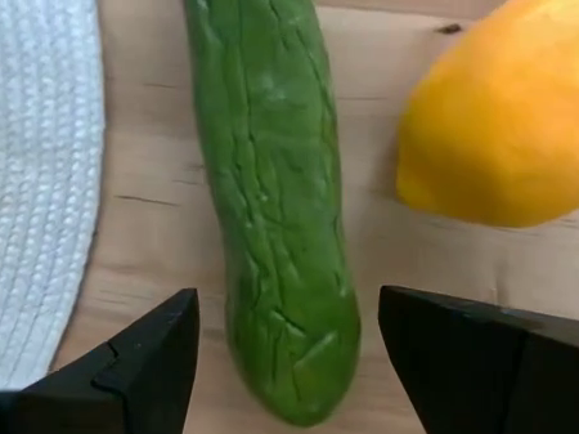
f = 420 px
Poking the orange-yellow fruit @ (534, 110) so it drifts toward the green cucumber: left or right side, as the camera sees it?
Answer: right
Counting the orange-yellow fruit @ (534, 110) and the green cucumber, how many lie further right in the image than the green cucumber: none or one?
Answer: one
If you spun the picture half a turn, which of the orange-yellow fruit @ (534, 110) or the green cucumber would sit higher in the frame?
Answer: the green cucumber
